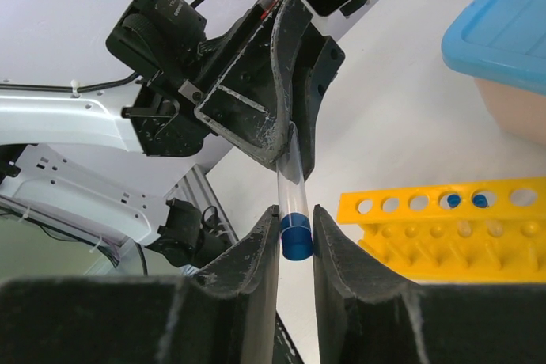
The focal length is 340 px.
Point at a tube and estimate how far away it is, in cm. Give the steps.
Pixel: (293, 209)
Opposite edges: (277, 193), (305, 190)
Size in pixels = sqrt((305 - 277)^2 + (193 - 190)^2) = 28 px
Actual size ≈ 1.2 cm
Distance = focal length * actual size / size in pixels = 340 * 1.2 / 28 = 14.6 cm
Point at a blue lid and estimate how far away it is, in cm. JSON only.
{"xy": [538, 39], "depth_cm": 31.6}
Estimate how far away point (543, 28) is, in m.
0.32
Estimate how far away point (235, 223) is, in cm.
65.4
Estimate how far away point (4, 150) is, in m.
0.38
